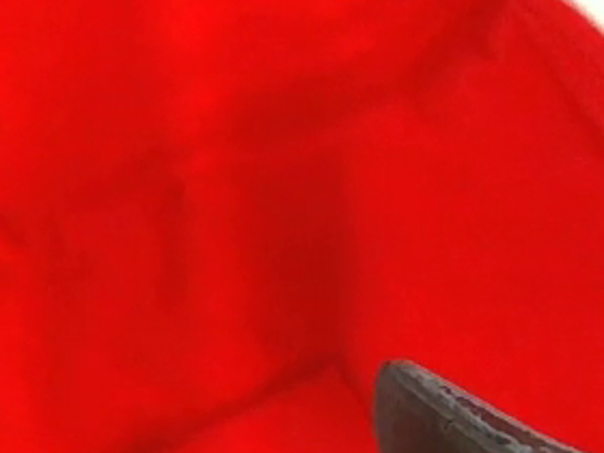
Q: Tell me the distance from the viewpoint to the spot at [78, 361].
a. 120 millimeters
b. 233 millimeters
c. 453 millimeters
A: b
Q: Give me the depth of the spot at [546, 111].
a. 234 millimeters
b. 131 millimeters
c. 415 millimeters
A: a
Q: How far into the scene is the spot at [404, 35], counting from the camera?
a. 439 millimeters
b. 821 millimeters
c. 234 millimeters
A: c
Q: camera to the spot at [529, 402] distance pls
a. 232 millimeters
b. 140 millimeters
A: a
